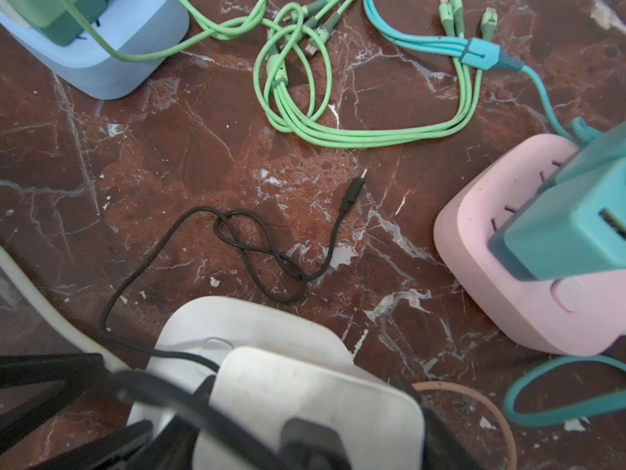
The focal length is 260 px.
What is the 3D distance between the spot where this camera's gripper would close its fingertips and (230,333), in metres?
0.05

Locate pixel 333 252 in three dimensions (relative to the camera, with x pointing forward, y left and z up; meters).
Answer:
(0.168, -0.013, -0.010)

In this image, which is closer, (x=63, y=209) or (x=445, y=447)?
(x=445, y=447)

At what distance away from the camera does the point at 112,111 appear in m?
0.18

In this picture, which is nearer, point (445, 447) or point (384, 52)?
point (445, 447)

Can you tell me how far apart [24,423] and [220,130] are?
0.573 ft

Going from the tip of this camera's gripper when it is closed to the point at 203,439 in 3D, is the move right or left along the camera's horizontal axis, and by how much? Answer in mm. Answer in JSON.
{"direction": "left", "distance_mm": 23}

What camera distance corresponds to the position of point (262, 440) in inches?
2.53

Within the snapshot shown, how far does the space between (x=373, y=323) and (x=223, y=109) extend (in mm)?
169

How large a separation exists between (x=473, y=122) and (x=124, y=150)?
0.807 feet

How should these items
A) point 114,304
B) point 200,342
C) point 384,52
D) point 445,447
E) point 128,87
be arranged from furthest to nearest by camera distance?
1. point 384,52
2. point 128,87
3. point 114,304
4. point 200,342
5. point 445,447

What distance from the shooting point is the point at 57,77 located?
18.4 cm

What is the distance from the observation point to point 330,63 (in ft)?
0.61

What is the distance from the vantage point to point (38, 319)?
147 mm

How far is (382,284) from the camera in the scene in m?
0.17

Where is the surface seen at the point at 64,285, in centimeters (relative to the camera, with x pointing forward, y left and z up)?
(15.2, 14.9, -2.8)

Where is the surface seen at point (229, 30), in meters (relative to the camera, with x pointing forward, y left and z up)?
(0.180, 0.057, 0.131)

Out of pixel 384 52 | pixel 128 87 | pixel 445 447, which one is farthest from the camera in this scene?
pixel 384 52

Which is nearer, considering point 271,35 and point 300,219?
point 300,219

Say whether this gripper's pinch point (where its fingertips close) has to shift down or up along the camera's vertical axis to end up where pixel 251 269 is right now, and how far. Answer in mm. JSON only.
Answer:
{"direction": "up", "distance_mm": 31}

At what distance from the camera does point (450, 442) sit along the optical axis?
0.212 ft

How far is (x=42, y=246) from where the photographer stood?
0.16 metres

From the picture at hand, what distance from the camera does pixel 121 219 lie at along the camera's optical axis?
164mm

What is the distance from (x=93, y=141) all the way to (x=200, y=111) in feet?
0.24

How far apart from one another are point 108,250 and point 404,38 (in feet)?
0.81

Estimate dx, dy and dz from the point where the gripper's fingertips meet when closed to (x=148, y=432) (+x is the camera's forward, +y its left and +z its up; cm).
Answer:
(1.2, 6.3, -2.6)

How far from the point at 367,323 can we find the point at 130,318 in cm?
14.0
